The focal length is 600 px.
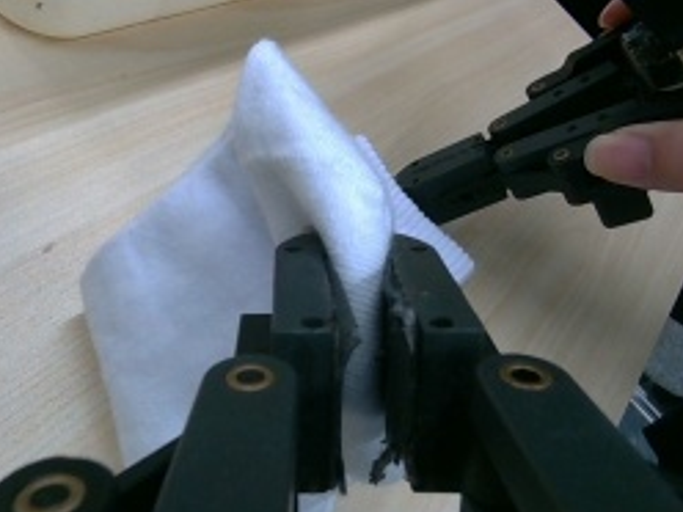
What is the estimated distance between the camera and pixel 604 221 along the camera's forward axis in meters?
0.227

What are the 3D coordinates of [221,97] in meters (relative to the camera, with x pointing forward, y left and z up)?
(0.240, 0.049, 0.065)

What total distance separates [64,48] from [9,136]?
46 millimetres

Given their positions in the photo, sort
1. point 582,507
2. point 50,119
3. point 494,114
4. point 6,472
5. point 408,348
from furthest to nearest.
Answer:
point 494,114, point 50,119, point 6,472, point 408,348, point 582,507

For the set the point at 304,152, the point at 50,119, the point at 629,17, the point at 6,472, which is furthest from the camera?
the point at 629,17

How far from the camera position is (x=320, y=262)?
0.097 m

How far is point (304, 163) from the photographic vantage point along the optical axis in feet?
0.355

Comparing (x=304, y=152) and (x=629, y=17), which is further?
(x=629, y=17)

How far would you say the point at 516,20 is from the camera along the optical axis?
39.9cm

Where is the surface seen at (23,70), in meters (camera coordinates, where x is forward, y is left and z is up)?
(0.200, 0.111, 0.065)

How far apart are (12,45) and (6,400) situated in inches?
4.96

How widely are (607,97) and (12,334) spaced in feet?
0.697

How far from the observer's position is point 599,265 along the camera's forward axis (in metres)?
0.318

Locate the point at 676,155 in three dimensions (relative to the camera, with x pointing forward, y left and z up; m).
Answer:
(0.176, -0.096, 0.029)

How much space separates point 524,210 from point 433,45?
108mm

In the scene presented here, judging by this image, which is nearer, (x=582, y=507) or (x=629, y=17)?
(x=582, y=507)

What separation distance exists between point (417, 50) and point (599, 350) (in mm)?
179

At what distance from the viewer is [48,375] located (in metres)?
0.162

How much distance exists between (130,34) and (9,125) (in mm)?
67

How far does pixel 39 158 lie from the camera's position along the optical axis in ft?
0.619

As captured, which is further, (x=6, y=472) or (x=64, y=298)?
(x=64, y=298)

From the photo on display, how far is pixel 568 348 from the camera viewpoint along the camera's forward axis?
277mm

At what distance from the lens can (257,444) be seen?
60 millimetres
